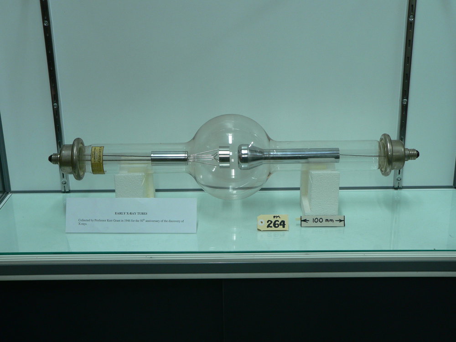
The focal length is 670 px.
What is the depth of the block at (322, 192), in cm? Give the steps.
Edges: (319, 169), (319, 215)
Actual span ≈ 10.9 cm
Apparent span = 215 - 169 = 46 px
Depth = focal length * actual span / apparent span = 670 * 10.9 / 46 = 158.8 cm
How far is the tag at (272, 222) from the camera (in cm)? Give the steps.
Edges: (256, 223), (288, 222)
Actual span ≈ 7.2 cm
Apparent span = sqrt((288 - 256)^2 + (223 - 222)^2) = 32 px
Depth = focal length * actual span / apparent span = 670 * 7.2 / 32 = 150.8 cm
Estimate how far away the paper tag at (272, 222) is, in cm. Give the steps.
Edges: (256, 223), (288, 223)
Actual span ≈ 7.2 cm
Apparent span = 288 - 256 = 32 px
Depth = focal length * actual span / apparent span = 670 * 7.2 / 32 = 150.8 cm
